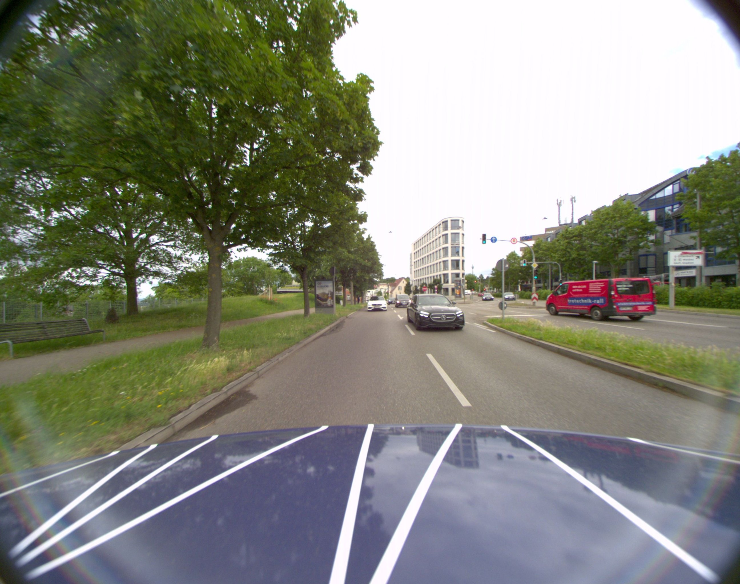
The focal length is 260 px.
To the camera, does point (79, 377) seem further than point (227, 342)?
No

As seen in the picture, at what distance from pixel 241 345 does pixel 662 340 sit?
13589 mm

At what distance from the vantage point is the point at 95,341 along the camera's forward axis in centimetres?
819

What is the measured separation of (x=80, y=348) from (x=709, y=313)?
98.3 ft

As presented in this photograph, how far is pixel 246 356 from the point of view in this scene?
655 cm

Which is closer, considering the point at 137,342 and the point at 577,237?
the point at 137,342

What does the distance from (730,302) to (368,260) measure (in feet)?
86.8

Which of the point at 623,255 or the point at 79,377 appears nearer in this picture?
the point at 79,377

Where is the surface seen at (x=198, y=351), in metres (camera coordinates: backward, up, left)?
(-6.06, -1.32, 4.03)

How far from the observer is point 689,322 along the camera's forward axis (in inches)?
491

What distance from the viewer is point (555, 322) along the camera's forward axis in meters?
14.1

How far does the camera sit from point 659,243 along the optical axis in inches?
1496

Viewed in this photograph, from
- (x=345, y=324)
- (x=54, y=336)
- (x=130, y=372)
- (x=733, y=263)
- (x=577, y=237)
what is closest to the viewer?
(x=130, y=372)

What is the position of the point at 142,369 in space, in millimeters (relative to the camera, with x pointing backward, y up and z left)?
(-5371, -1534, 4725)

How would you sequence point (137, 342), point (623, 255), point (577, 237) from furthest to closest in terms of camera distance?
point (577, 237), point (623, 255), point (137, 342)

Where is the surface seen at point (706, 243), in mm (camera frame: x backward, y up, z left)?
(-22997, 4548, -29676)

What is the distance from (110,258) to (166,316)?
19.1 ft

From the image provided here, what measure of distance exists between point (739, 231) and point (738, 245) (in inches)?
80.4

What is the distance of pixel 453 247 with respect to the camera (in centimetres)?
6607

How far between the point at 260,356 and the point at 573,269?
2214 inches

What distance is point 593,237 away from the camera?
38.6 meters

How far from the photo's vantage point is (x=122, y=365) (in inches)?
209

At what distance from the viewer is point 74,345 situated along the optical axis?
25.8ft
